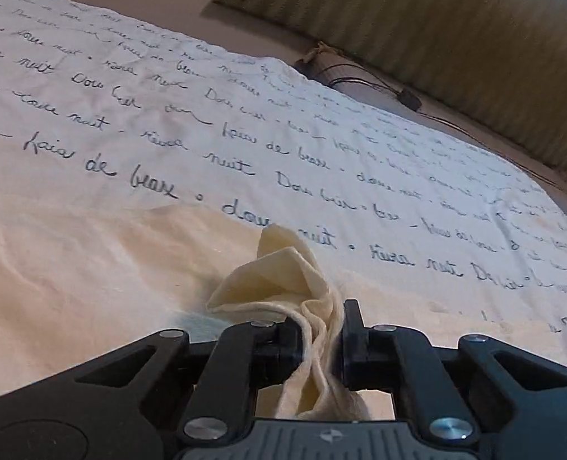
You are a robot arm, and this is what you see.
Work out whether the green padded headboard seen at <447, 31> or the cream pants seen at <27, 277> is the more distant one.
The green padded headboard.
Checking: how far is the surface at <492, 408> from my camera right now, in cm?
6.7 centimeters.
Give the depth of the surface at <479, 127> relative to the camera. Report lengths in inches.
60.8 inches.
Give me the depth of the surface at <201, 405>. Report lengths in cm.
6.9 centimeters.
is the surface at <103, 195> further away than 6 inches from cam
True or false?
True.
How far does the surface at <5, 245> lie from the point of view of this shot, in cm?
17.1 centimeters.
